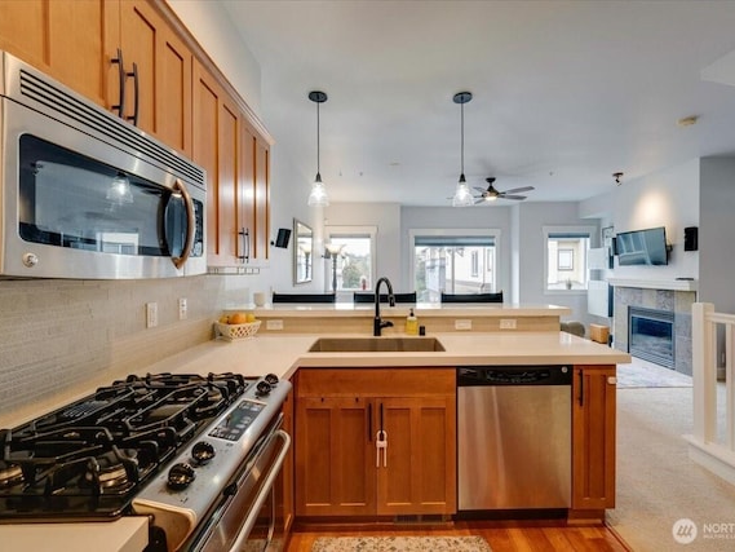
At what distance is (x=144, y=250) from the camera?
41.1 inches

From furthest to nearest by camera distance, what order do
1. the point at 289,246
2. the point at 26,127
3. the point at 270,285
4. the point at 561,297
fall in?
the point at 561,297 > the point at 289,246 > the point at 270,285 > the point at 26,127

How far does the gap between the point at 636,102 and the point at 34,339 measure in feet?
13.5

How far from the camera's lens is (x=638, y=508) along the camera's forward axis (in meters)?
2.05

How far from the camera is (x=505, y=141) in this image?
13.2 feet

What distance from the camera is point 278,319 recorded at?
2522 millimetres

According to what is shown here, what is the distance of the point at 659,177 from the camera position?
5074 mm

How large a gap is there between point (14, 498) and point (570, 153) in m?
5.15

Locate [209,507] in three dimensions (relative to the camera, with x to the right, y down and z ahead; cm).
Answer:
(-32, 47, 78)

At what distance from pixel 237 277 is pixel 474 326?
1.80m

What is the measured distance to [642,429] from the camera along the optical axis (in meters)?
3.05

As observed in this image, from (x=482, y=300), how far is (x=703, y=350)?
155 centimetres

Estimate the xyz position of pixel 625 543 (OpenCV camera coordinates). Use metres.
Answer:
(1.27, 1.31, 1.77)

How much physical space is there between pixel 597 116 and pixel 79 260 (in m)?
4.00

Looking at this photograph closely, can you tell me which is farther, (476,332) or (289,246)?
(289,246)

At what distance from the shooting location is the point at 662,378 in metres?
4.45

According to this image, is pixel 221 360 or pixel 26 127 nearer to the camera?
pixel 26 127

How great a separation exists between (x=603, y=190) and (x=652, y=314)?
234 cm

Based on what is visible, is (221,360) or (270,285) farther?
(270,285)

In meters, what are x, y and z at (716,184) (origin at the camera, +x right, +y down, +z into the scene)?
(4.25, -1.12, 4.33)

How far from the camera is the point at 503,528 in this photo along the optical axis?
1892 millimetres

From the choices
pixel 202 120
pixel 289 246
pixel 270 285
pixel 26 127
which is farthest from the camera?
pixel 289 246

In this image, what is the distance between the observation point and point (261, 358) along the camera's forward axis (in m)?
1.83
